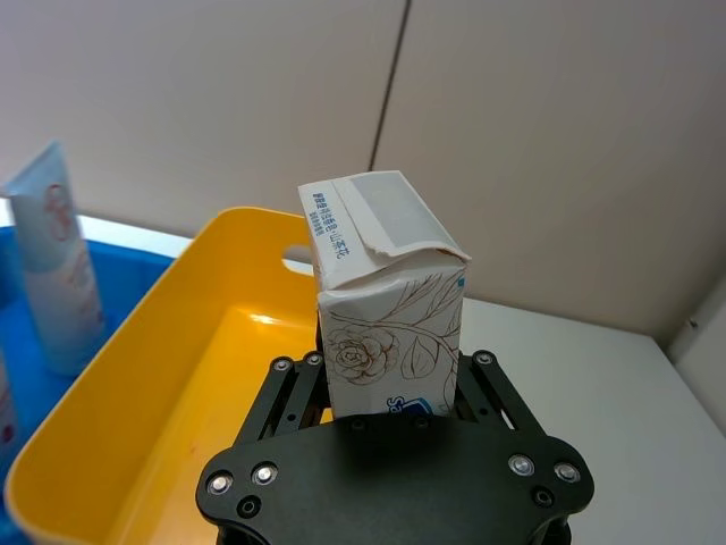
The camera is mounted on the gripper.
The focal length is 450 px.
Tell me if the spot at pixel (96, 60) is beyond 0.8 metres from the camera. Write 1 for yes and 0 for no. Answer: 0
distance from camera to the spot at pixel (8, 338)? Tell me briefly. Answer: Looks like 0.361 metres.
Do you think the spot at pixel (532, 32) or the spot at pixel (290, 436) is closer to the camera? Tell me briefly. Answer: Closer: the spot at pixel (290, 436)
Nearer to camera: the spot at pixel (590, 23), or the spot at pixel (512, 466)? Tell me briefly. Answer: Should be the spot at pixel (512, 466).
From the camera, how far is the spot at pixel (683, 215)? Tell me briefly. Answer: It's 0.507 metres away.
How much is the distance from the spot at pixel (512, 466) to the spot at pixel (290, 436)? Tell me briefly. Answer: Best guess: 0.056 metres.
